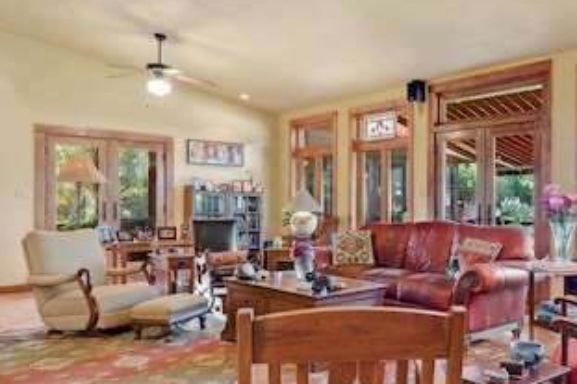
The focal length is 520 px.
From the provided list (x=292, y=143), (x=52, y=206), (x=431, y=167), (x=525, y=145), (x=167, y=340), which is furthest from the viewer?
(x=292, y=143)

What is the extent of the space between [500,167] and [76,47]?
6056 mm

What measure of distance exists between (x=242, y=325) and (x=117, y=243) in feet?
20.0

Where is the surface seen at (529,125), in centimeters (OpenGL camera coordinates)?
(280, 78, -560)

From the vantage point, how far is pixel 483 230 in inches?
186

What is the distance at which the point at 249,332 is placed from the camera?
1.14 m

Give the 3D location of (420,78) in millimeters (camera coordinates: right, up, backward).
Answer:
(1807, 1534, -6853)

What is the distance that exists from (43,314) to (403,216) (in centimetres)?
445

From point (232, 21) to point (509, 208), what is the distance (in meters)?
3.87

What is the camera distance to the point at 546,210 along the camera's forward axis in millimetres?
4571

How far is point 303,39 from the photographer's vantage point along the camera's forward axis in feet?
20.5

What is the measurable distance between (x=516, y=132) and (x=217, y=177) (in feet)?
17.2

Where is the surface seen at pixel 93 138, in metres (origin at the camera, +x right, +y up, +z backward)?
(-2.71, 0.77, -8.41)

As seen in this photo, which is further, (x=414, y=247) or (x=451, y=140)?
(x=451, y=140)

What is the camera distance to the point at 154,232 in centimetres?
819

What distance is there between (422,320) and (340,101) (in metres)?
7.58

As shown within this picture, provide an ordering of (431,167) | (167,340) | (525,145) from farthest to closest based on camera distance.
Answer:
(431,167) > (525,145) > (167,340)

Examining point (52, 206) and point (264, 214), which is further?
point (264, 214)

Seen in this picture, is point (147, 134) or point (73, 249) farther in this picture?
point (147, 134)

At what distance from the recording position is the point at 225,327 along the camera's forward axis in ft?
15.7

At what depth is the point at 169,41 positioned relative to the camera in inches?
286

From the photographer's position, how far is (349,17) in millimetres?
5426

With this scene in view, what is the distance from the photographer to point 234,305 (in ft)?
14.9
